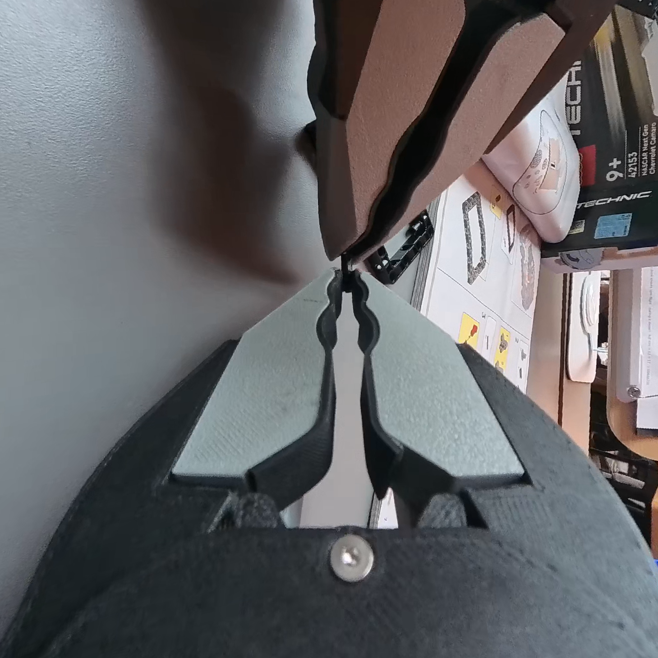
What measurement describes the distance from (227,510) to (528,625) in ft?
0.146

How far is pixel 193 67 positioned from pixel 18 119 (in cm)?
5.7

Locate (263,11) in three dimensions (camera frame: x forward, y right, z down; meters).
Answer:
(0.140, -0.026, -0.128)

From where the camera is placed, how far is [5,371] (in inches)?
3.89

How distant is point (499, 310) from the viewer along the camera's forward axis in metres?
0.291

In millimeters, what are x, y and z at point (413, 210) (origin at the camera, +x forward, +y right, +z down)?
(132, 32, -45)

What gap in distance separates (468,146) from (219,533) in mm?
128

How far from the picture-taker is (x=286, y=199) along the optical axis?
6.00 inches

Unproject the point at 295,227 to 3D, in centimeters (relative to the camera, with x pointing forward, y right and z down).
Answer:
(15.7, -1.4, -4.5)

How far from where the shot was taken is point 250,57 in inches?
5.40

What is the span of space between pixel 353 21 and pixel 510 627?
11.3 cm

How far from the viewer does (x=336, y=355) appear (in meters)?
0.177

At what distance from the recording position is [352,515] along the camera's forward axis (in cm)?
18.8

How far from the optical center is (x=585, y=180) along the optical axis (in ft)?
1.135

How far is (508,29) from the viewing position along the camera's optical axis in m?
0.091

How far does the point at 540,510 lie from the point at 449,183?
4.30 inches

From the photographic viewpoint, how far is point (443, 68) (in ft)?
0.308

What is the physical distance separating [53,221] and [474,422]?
0.391 ft
